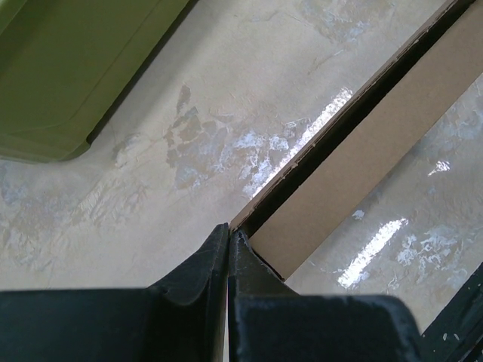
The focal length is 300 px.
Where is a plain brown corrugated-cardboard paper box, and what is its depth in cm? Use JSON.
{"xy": [352, 170], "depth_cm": 15.9}
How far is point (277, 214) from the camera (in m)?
0.158
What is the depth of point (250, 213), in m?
0.164
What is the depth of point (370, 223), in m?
0.279
